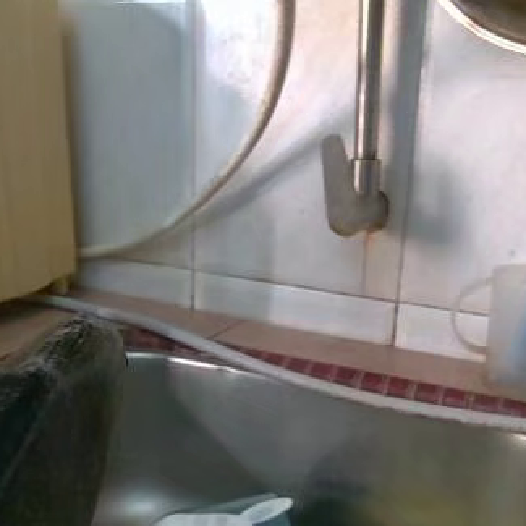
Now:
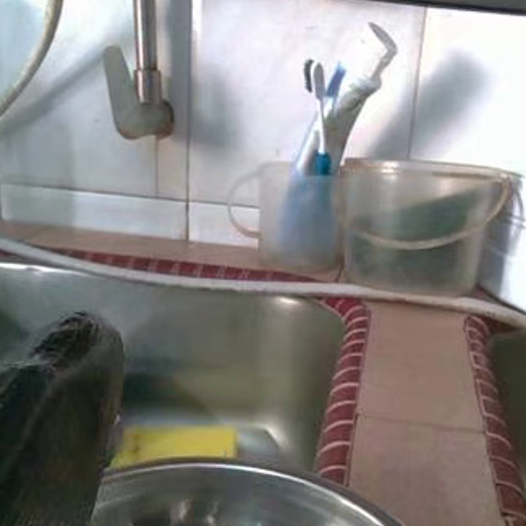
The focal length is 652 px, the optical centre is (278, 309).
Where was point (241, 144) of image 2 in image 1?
[468, 243]
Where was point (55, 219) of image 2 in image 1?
[248, 312]
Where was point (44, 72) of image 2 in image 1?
[252, 160]
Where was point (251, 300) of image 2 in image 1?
[477, 433]
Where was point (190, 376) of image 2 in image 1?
[391, 510]
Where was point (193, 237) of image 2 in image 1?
[400, 342]
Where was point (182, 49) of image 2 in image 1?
[404, 136]
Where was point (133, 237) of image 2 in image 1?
[332, 338]
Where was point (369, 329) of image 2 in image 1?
out of view
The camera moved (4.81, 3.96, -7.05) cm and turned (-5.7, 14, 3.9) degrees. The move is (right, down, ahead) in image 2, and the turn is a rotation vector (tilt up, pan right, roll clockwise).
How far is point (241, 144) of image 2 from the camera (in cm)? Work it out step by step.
In image 1: (468, 243)
Lens distortion: small
With the camera's turn undone = (468, 243) rotated by (5.7, -14, -3.9) degrees = (298, 173)
Disparity in x = 298 - 241 = 57 px
Pixels from centre = 298 - 278 = 20 px
Depth = (focal length * move right - pixels from centre * move ahead) / disparity = (652 * 4.81 - 20 * (-7.05)) / 57 = (3136.12 - (-141)) / 57 = 3277.12 / 57 = 57.5 cm
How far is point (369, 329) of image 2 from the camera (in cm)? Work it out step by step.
In image 1: out of view, so can't triangulate
Estimated depth ≈ 43.7 cm
